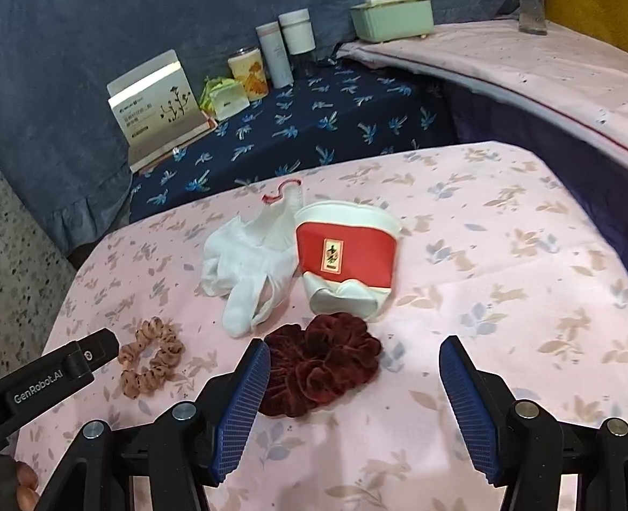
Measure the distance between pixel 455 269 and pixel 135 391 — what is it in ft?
0.95

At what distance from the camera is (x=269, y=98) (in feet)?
2.58

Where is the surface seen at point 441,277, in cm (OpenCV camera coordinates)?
(9.9, 1.7, 24.7)

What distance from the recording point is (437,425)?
0.17 m

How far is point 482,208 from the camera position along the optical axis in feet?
0.94

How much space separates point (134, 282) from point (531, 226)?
1.425 feet

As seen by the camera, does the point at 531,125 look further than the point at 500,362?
Yes

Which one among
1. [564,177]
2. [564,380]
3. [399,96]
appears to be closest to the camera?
[564,380]

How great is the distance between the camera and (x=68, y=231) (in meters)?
0.74

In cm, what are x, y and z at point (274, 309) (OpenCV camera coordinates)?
(-3.3, 4.4, 27.0)

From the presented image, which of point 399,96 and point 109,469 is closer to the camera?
point 109,469

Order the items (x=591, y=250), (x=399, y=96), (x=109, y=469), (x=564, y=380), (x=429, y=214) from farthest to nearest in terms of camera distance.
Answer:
1. (x=399, y=96)
2. (x=429, y=214)
3. (x=591, y=250)
4. (x=564, y=380)
5. (x=109, y=469)

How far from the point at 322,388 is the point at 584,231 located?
26.0cm

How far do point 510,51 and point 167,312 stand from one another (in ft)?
2.60

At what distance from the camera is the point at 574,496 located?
4.25 inches

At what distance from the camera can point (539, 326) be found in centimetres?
19.1

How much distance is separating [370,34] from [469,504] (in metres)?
0.90

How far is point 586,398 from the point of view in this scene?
14.4 cm

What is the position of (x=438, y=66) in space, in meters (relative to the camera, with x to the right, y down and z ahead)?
(0.225, -0.363, 0.530)

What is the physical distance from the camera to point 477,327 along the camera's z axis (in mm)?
209

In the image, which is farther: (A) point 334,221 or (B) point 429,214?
(B) point 429,214

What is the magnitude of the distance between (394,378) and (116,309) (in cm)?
32.4

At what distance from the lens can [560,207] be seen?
0.829 feet
